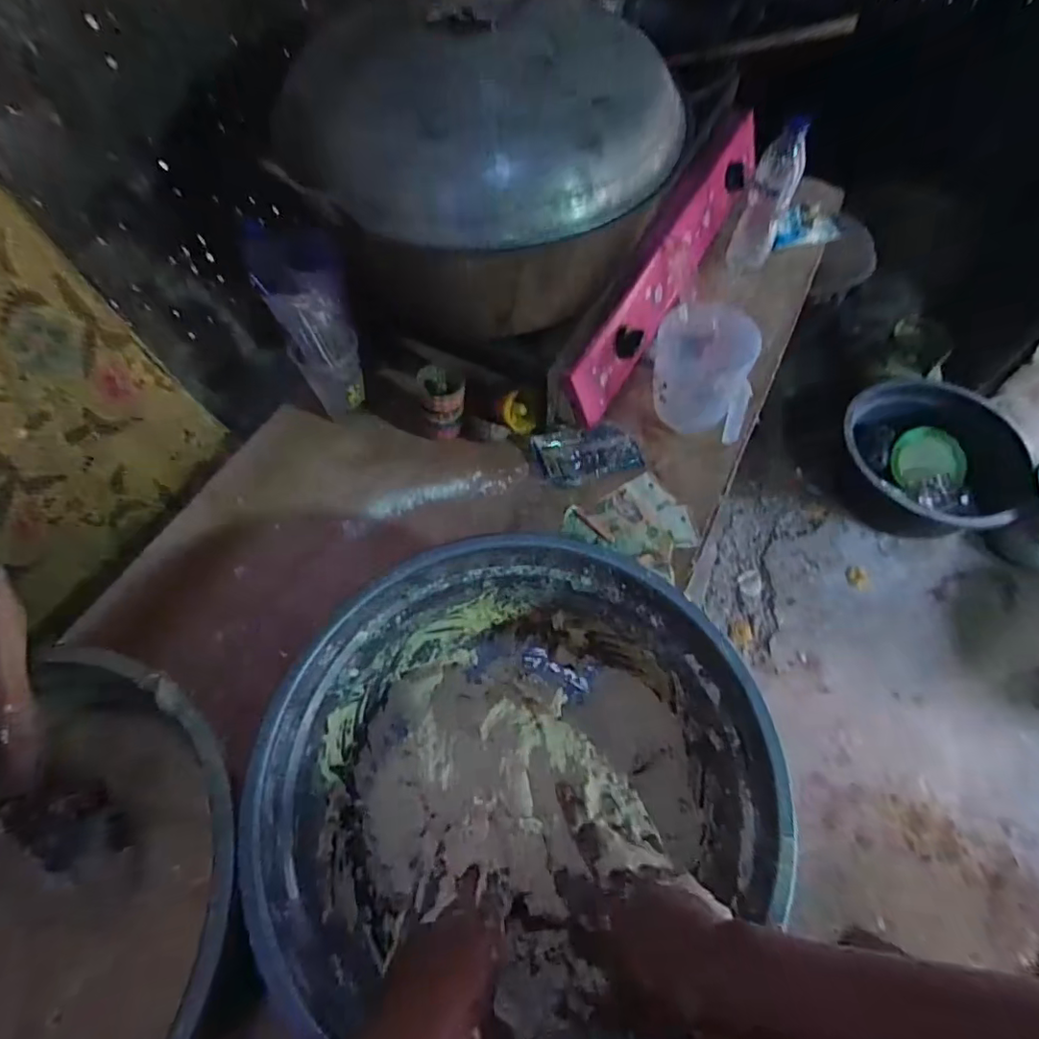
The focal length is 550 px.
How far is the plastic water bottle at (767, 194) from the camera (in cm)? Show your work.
Opposite edges: (801, 116), (736, 271)
Actual span ≈ 27.1 cm
Apparent span = √((801 − 736)² + (271 − 116)²) = 168 px
Distance = focal length × actual span / apparent span = 550 × 27.1 / 168 = 88.7 cm
